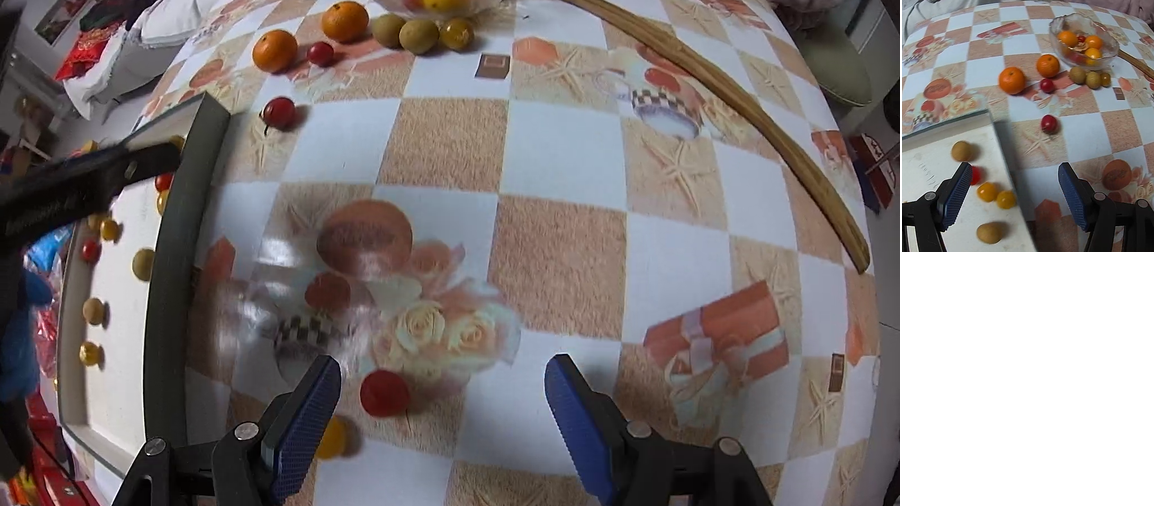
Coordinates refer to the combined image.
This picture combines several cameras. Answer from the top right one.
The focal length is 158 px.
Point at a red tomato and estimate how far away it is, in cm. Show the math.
Location: (1048, 123)
Edge pixels: (1049, 114), (1049, 134)
Size in the image = 134 - 114 = 20 px
True size ≈ 2.5 cm
Distance from the camera = focal length × true size / size in the image = 158 × 2.5 / 20 = 19.8 cm
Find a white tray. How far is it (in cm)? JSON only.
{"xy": [990, 152], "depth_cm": 19.0}
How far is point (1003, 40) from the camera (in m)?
0.276
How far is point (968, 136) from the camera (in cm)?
19.9
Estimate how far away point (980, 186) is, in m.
0.159
